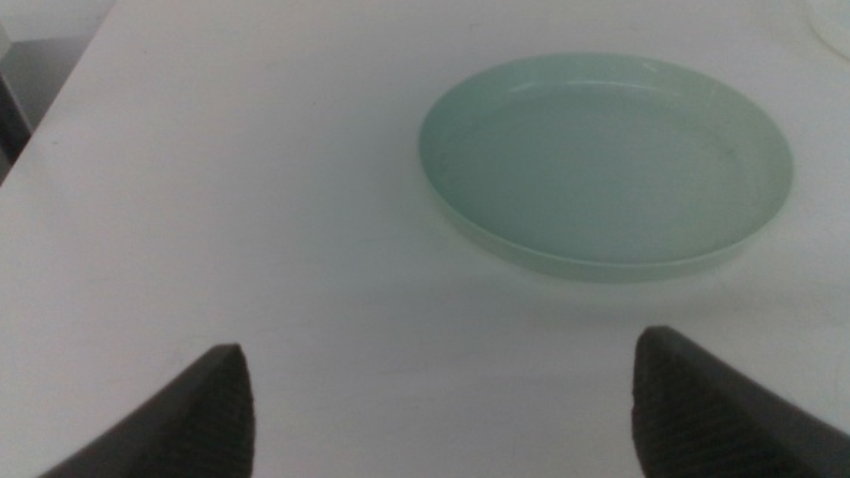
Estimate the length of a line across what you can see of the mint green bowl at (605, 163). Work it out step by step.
Actual size ≈ 19.2 cm
Opposite edges: (419, 159), (792, 159)
Apparent size = 792 - 419 = 373 px
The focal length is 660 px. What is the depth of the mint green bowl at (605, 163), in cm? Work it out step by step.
Distance = focal length · actual size / apparent size = 660 · 19.2 / 373 = 34.0 cm
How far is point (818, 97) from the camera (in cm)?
40.6
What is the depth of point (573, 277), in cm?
30.0
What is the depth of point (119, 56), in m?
0.489
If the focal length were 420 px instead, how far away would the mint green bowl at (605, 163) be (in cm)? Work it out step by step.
Distance = focal length · actual size / apparent size = 420 · 19.2 / 373 = 21.6 cm
